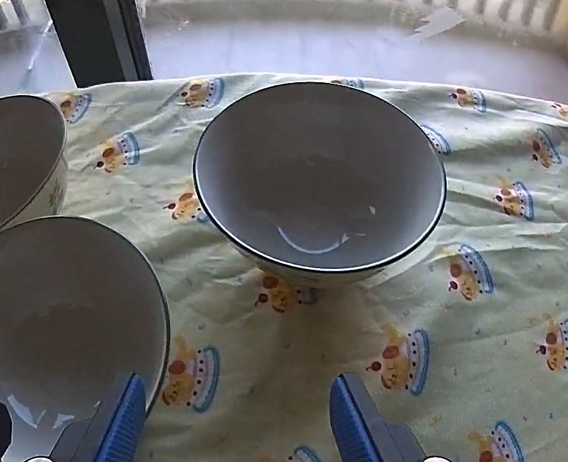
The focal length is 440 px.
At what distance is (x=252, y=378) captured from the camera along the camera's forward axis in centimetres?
22.2

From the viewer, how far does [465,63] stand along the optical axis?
0.551 m

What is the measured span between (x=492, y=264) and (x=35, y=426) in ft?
0.928

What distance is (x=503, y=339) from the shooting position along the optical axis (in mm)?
239

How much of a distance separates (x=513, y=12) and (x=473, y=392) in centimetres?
50.4

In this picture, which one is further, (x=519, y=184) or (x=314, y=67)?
(x=314, y=67)

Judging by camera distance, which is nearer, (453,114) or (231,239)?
(231,239)

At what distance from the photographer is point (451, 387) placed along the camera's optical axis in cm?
22.3

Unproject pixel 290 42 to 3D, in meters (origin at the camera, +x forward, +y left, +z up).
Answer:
(0.545, -0.013, 0.249)

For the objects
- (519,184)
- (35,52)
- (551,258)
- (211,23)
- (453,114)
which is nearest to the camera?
(551,258)

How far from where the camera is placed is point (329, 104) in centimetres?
25.3

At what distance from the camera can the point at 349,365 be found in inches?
8.93

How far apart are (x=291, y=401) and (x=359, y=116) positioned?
0.163m

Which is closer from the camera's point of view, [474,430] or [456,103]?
[474,430]

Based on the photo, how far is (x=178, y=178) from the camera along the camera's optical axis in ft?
0.971

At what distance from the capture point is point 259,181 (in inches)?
9.67

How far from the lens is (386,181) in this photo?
9.63 inches

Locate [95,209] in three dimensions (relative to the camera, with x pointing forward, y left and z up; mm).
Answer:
(279, 127, 16)

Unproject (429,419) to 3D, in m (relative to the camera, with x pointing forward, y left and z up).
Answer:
(0.212, -0.081, -0.098)

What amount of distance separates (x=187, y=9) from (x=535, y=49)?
48.0 centimetres

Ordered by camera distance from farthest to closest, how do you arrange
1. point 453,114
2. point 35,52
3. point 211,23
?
point 35,52 > point 211,23 > point 453,114

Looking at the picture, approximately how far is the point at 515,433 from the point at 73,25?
1.823 feet

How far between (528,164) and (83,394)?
35.7 centimetres
